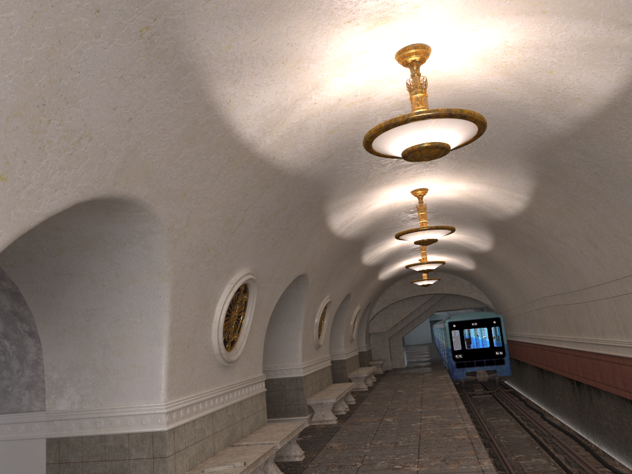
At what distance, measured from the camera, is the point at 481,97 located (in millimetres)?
5558

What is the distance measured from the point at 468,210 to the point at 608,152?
5.02 m

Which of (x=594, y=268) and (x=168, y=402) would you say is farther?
(x=594, y=268)

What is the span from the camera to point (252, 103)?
14.6ft

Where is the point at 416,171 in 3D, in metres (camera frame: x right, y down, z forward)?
(1.49, -0.98, 8.16)

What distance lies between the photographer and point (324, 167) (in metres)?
6.68

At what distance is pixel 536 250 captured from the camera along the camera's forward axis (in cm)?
1107

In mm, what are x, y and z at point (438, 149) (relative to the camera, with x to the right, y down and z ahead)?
(979, -698, 4373)

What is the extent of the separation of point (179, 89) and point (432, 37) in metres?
2.09

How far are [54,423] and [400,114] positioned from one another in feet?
15.7

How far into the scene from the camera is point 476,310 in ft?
94.9

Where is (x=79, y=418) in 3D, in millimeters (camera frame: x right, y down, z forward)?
(-2324, 1783, 5388)

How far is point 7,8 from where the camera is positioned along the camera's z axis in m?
2.43

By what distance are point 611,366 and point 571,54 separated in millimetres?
6981

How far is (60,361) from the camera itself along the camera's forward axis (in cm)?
552

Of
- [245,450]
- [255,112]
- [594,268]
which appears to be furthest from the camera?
[594,268]

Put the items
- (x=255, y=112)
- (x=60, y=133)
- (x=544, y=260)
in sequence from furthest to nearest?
(x=544, y=260) → (x=255, y=112) → (x=60, y=133)

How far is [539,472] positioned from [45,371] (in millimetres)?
8926

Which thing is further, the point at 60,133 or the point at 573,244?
the point at 573,244

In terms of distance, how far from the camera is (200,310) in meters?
6.00

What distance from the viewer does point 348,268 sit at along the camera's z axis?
1310 cm

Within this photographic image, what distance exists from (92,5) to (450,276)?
70.7 ft

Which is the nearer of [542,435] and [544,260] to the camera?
[544,260]
